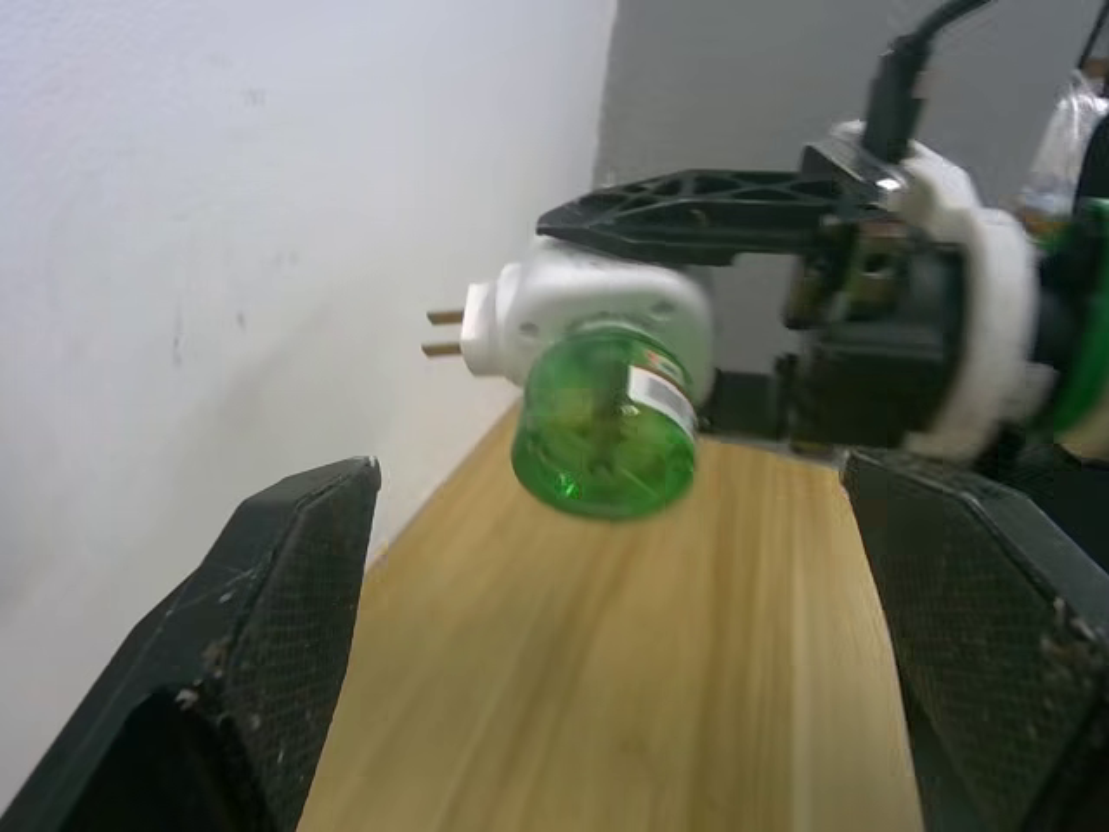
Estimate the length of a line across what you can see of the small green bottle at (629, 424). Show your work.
Real size ≈ 3.6 cm
Edge pixels: (524, 408), (694, 434)
Size in the image = √((694 - 524)² + (434 - 408)²) = 172 px
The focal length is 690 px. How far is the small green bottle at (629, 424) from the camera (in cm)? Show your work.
Distance from the camera = focal length · real size / size in the image = 690 · 3.6 / 172 = 14.4 cm
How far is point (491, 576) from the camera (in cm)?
39.0
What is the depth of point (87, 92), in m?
0.175
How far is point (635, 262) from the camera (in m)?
0.157
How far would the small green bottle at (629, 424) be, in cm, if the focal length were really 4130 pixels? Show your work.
Distance from the camera = focal length · real size / size in the image = 4130 · 3.6 / 172 = 86.4 cm
